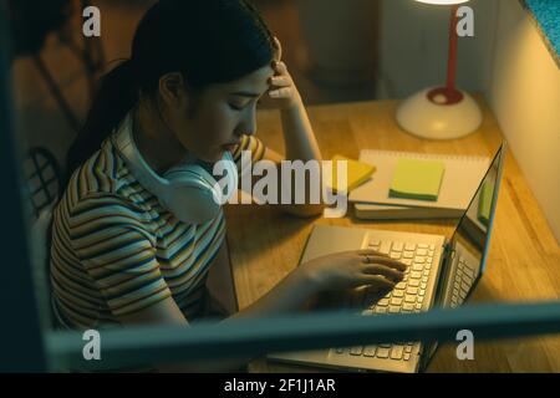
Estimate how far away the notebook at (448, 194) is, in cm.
253.4
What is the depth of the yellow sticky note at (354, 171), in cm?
256.7
